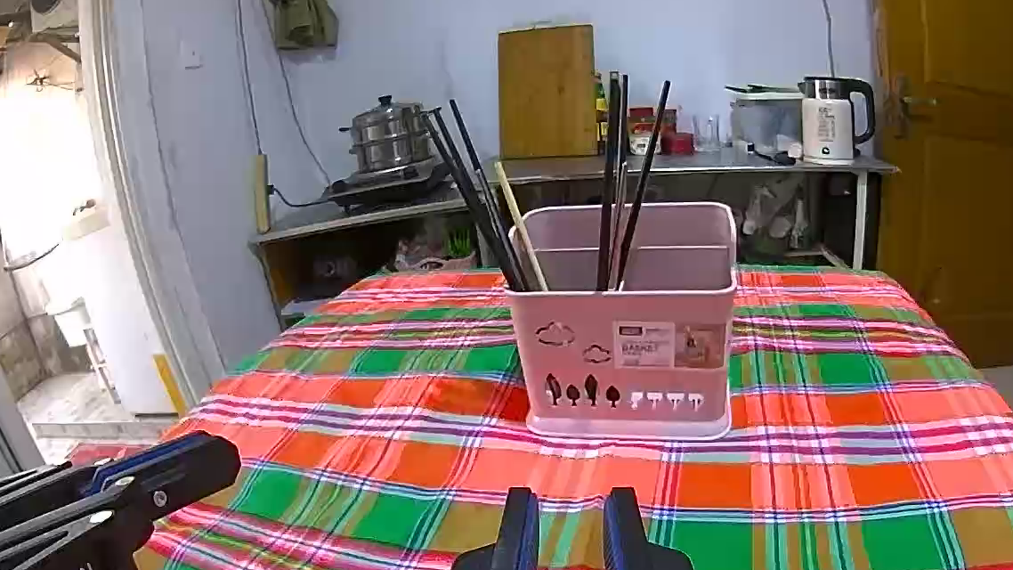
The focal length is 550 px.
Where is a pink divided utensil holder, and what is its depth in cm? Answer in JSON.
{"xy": [631, 362], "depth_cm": 35.7}
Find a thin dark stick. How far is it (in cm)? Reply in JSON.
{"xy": [626, 246], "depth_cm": 33.5}
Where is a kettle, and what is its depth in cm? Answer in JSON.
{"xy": [829, 113], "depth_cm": 119.6}
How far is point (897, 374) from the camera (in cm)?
39.0
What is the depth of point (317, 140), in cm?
174.7
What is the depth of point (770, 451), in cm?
34.3
